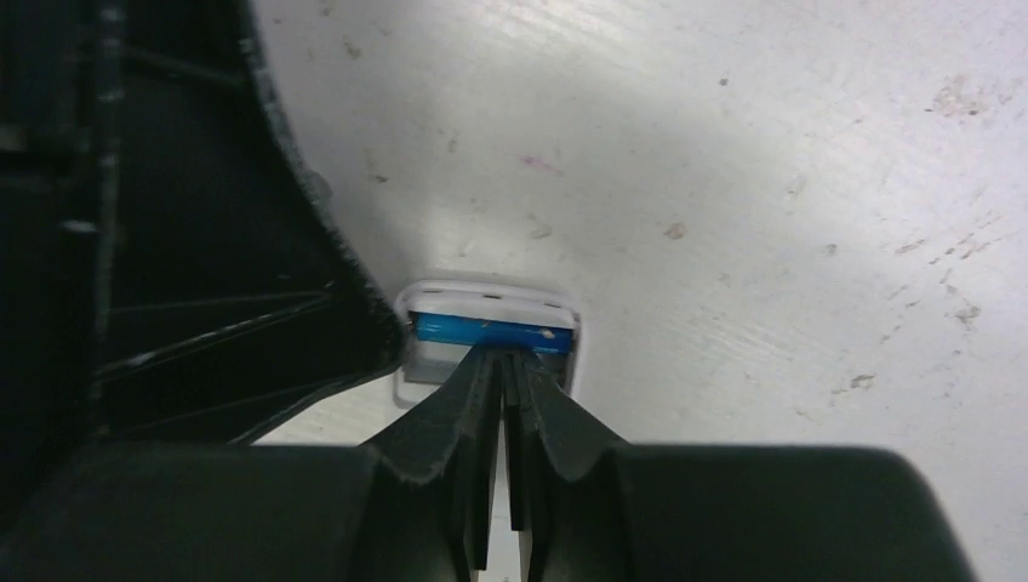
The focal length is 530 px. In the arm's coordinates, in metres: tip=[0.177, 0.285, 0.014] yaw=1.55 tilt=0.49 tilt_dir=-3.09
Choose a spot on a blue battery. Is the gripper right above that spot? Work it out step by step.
Blue battery: at (458, 330)
Going straight down, the gripper lands at: (499, 354)
Error right in the picture ≈ -0.012 m
Error up in the picture ≈ 0.008 m
Picture right, in the arm's axes = (cos(yaw), sin(yaw)) = (cos(1.55), sin(1.55)) = (0.021, 1.000)
Picture up, in the arm's axes = (-sin(yaw), cos(yaw)) = (-1.000, 0.021)
Move = error right · picture right + error up · picture up = -0.012 · (0.021, 1.000) + 0.008 · (-1.000, 0.021) = (-0.008, -0.012) m
Goal = tip + move = (0.177, 0.285) + (-0.008, -0.012) = (0.169, 0.273) m
Length of the move = √((-0.008)² + (-0.012)²) = 0.014 m
Lined up (within 0.02 m)? 0.014 < 0.02, so yes
